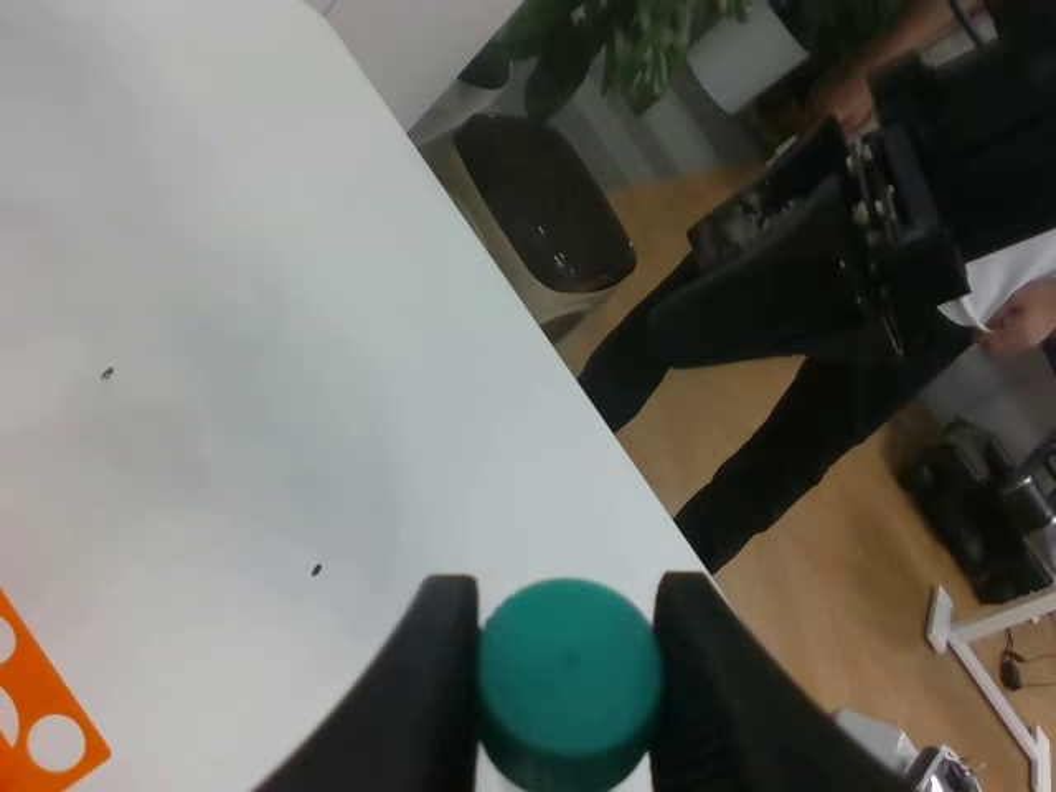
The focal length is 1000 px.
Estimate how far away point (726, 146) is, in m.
3.398
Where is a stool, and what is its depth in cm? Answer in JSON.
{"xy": [543, 205], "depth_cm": 140.3}
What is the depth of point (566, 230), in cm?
141.1
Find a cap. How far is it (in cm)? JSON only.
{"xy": [570, 674], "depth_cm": 10.6}
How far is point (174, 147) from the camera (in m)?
0.537
